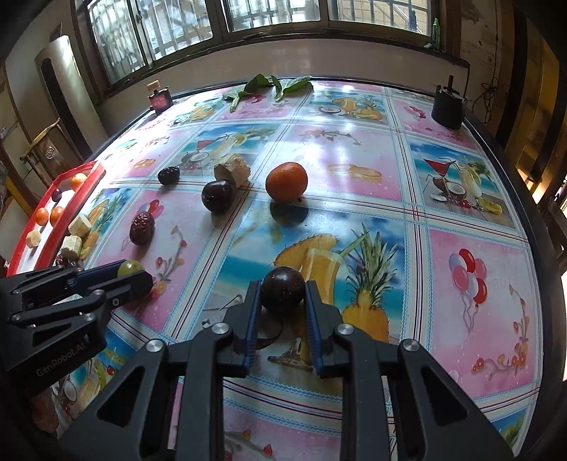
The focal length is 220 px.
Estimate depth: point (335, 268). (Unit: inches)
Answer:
5.4 inches.
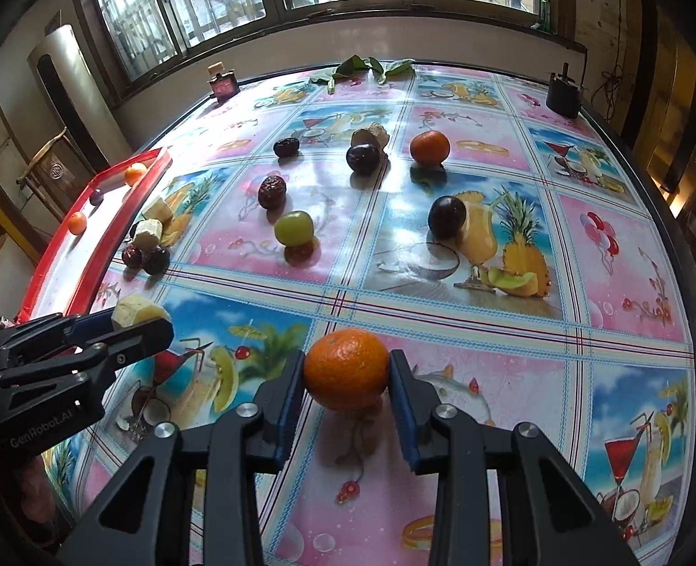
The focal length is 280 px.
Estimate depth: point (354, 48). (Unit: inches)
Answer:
35.2 inches.
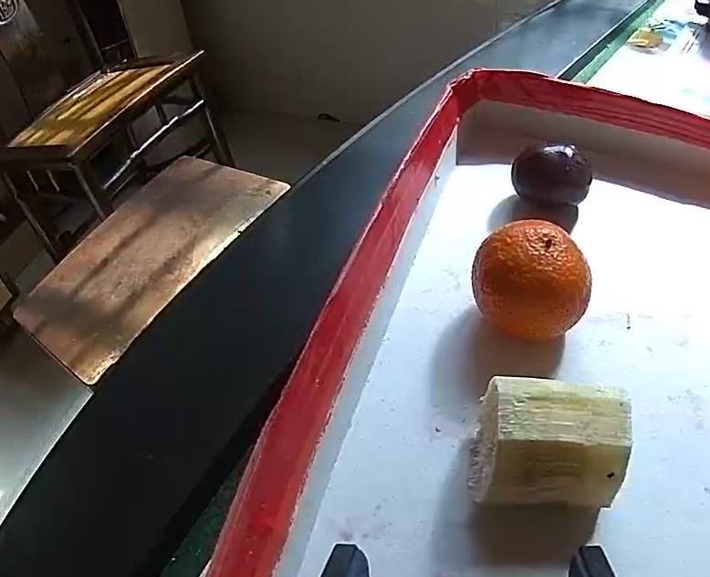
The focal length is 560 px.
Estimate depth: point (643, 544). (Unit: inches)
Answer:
4.8 inches.
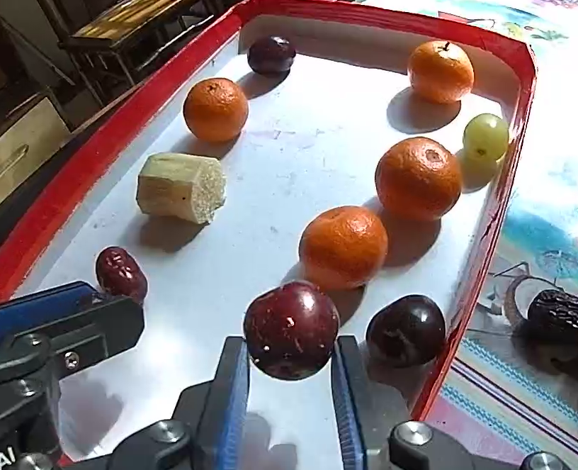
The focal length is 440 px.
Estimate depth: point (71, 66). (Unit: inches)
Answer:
67.6 inches.
